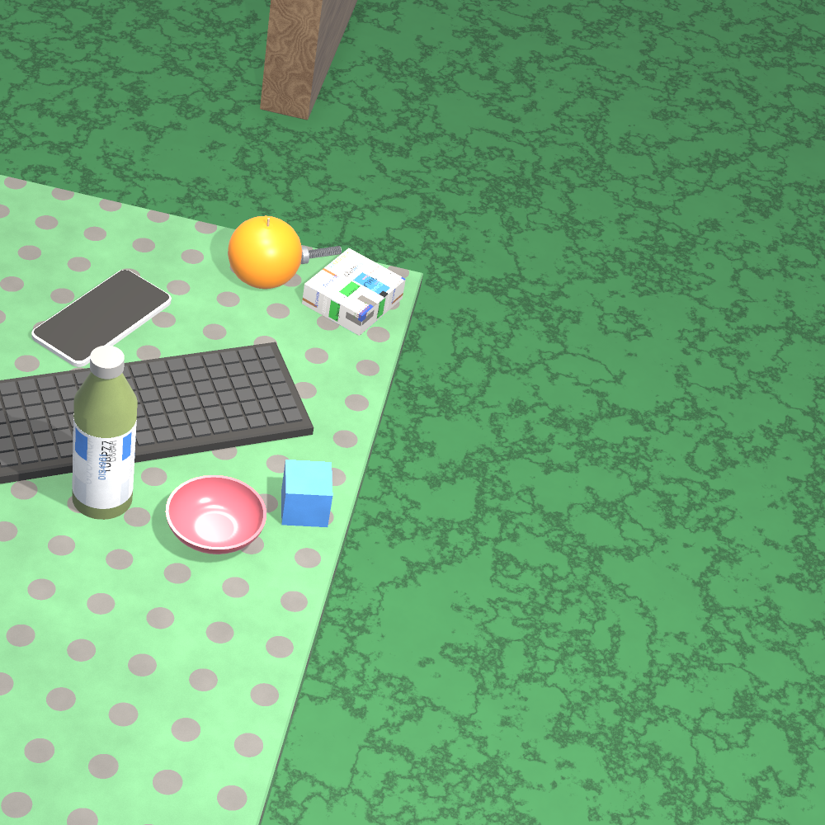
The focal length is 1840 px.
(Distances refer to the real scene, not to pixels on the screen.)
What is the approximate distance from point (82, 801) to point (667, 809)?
3.956 feet

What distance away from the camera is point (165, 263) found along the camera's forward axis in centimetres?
201.6

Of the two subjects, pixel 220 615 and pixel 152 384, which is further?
pixel 152 384

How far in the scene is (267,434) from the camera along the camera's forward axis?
6.013 feet

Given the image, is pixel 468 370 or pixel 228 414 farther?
pixel 468 370

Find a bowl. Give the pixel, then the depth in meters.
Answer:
(215, 514), 1.758 meters

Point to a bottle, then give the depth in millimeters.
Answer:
(104, 438), 1663 millimeters

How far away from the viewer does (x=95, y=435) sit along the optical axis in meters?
1.661

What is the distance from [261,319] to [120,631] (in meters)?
0.451

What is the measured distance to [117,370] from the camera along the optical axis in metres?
1.629

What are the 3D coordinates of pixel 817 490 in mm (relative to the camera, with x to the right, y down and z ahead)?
(664, 128, 3020)

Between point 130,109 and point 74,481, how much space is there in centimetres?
190.8

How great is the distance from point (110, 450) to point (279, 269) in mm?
371

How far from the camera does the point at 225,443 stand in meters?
1.820

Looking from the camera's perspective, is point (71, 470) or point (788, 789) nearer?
point (71, 470)

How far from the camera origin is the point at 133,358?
1902 millimetres

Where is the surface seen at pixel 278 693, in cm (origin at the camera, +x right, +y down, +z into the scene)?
(-11.8, 24.8, 162.2)

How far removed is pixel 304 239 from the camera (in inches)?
129.87

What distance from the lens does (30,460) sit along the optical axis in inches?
69.14
